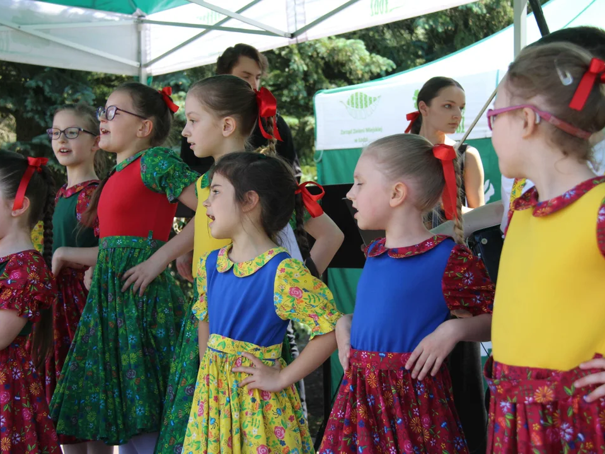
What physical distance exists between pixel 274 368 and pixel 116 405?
0.92m

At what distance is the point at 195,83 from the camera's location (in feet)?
9.09

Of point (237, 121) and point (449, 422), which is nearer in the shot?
point (449, 422)

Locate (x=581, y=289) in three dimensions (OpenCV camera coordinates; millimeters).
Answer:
(592, 133, 1463)

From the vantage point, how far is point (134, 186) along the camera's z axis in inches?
112

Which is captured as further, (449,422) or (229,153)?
(229,153)

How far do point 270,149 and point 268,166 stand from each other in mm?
441

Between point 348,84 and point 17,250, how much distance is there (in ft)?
30.6

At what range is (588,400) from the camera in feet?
4.71

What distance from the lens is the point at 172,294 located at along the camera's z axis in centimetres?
298

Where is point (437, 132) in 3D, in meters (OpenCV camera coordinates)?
(0.75, -0.52, 3.80)

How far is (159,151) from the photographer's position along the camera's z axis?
288 cm

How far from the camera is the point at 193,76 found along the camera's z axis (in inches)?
383

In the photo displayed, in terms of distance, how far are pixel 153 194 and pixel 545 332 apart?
1839mm

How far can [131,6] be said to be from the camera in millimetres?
5410

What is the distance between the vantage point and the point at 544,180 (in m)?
1.57

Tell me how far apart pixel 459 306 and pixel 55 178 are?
22.3 feet

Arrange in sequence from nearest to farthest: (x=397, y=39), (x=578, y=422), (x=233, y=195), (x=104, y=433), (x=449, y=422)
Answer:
(x=578, y=422) < (x=449, y=422) < (x=233, y=195) < (x=104, y=433) < (x=397, y=39)

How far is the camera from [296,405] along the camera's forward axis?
87.3 inches

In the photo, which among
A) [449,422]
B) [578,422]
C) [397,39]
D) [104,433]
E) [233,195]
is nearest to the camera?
[578,422]

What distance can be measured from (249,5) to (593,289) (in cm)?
409

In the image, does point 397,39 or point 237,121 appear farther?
point 397,39

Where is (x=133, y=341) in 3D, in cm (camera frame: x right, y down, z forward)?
(-68, 46, 275)
